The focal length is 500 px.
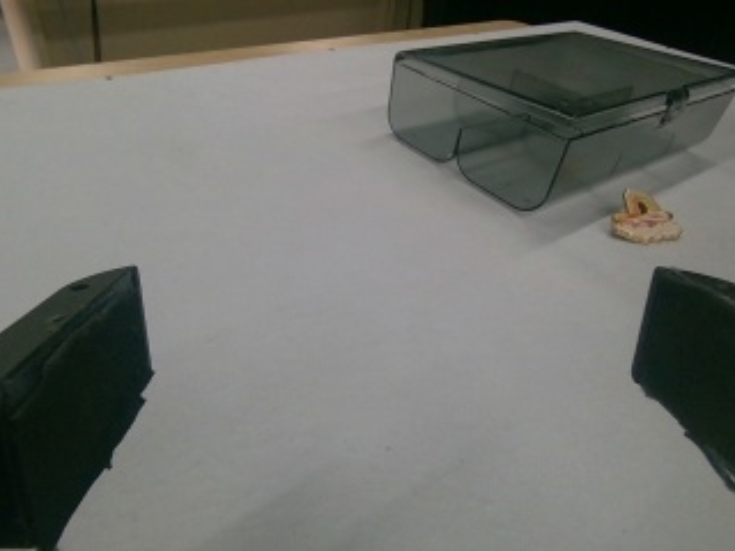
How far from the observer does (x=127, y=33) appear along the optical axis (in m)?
1.268

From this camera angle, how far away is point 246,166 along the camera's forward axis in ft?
0.898

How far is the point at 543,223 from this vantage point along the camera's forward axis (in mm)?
258

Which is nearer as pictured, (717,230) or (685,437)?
(685,437)

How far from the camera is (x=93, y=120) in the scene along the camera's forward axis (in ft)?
0.990

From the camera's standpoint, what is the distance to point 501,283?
215 mm

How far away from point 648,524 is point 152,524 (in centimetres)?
13.0

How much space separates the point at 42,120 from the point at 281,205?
177mm

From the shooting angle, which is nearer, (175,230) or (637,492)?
(637,492)

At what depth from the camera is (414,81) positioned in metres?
0.289

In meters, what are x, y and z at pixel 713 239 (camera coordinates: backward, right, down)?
(-0.265, 0.176, -0.018)

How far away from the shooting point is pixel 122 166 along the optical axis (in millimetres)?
258

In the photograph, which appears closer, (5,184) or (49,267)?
(49,267)

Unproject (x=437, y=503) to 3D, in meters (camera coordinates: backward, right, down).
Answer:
(-0.134, 0.018, 0.061)

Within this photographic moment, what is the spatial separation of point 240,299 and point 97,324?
11.7cm

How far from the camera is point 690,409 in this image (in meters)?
0.083

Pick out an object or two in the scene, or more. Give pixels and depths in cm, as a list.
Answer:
- box (556, 109): 23.2 cm
- trinket (646, 216): 26.2 cm

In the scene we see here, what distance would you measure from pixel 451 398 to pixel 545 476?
1.37 inches
